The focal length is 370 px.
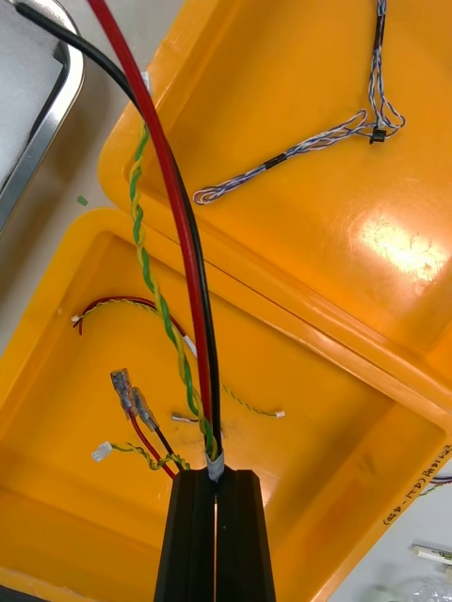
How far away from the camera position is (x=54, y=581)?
0.299 m

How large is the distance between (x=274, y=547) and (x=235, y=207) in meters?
0.355

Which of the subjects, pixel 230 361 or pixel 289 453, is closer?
pixel 230 361

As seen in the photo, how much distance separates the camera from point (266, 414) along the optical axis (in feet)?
1.126

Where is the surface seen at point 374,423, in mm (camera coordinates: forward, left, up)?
(362, -153, -121)

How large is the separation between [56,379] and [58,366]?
0.041ft

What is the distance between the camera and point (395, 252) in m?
0.317

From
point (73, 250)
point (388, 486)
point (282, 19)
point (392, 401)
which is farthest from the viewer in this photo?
point (392, 401)

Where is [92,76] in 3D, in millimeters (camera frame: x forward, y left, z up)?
(263, 89, 160)

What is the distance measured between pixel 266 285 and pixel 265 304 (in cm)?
1.3

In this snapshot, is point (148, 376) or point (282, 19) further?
point (148, 376)

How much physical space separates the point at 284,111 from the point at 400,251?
0.497 feet

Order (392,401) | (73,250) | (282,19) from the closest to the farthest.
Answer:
(73,250), (282,19), (392,401)

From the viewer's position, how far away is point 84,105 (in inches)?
10.51

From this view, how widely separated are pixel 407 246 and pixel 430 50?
0.485 ft

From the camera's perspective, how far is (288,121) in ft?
0.921

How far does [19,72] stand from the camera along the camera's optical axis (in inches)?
9.95

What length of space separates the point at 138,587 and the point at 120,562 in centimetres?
2.7

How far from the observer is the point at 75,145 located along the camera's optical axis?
273mm

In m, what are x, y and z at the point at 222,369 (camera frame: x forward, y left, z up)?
(0.328, -0.004, -0.061)

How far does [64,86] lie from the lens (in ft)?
0.763

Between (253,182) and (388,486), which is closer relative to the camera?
(253,182)

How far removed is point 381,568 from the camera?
1.389ft
